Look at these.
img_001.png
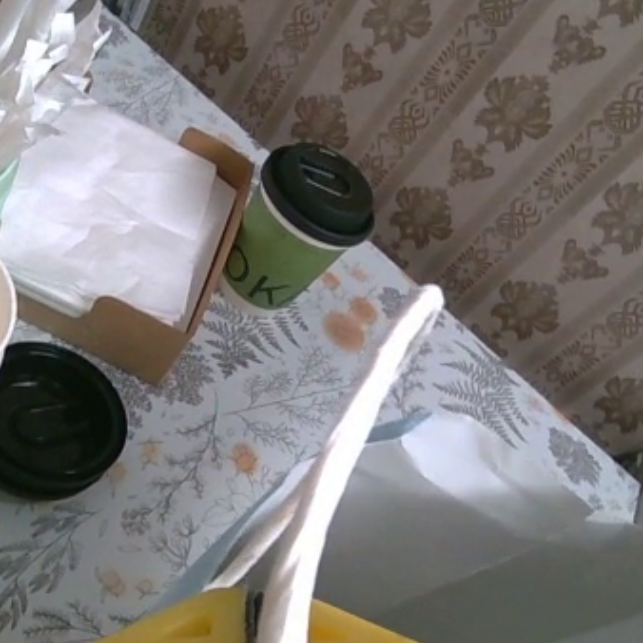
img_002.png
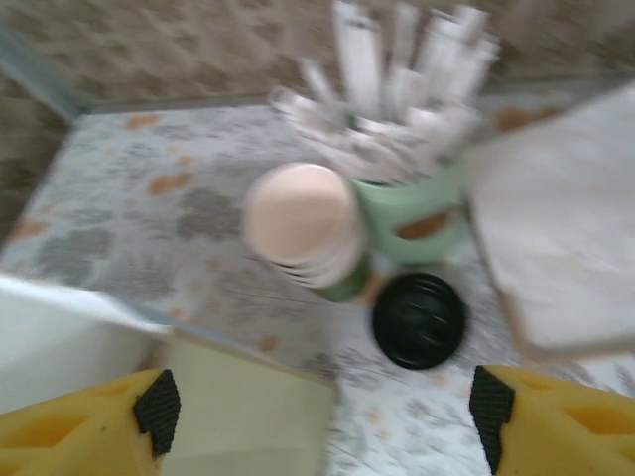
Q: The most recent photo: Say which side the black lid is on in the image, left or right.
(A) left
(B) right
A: B
